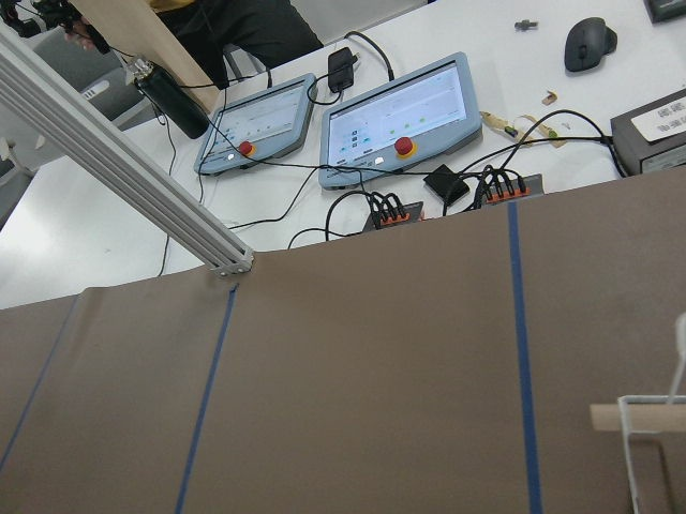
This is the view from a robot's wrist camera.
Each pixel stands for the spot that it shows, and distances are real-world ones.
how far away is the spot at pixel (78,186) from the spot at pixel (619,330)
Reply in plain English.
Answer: approx 147.8 cm
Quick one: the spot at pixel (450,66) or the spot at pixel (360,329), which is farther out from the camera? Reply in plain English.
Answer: The farther one is the spot at pixel (450,66).
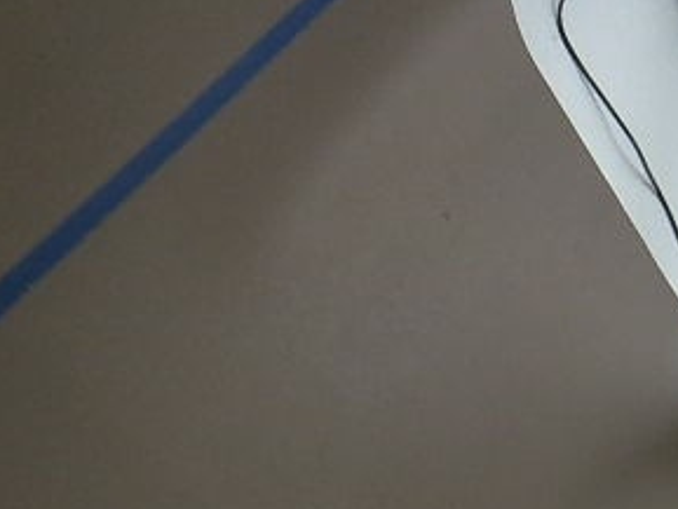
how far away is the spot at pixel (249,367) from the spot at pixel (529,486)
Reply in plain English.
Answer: approx 18.0 cm
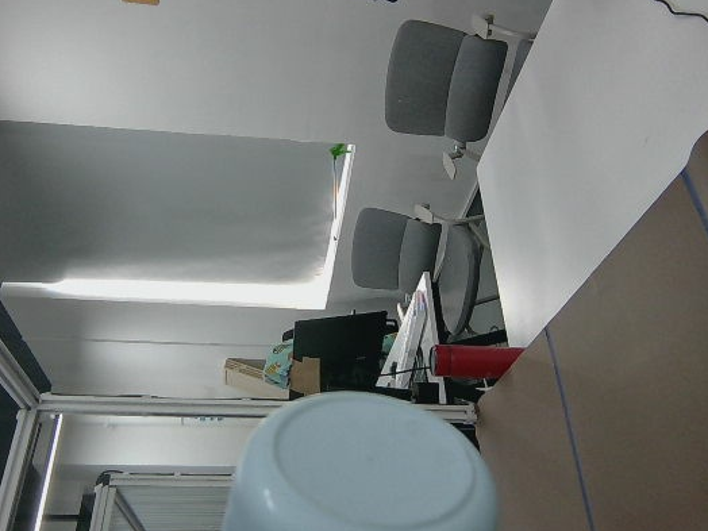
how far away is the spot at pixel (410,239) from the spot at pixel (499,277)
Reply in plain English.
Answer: approx 153.6 cm
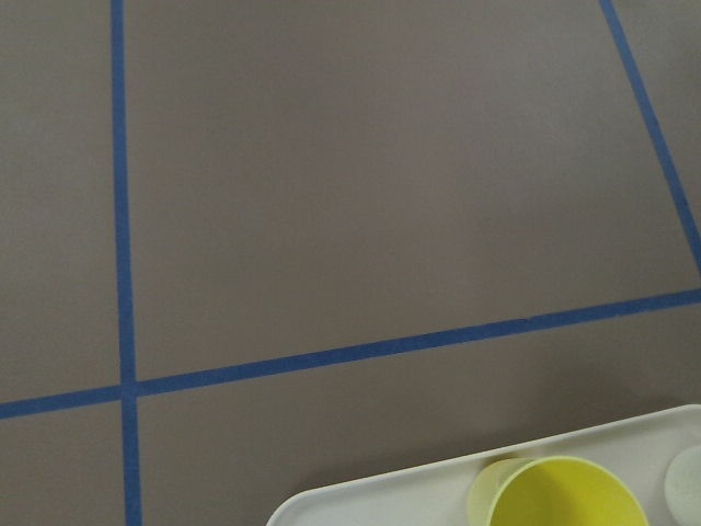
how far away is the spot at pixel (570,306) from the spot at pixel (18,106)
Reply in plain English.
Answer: approx 43.2 cm
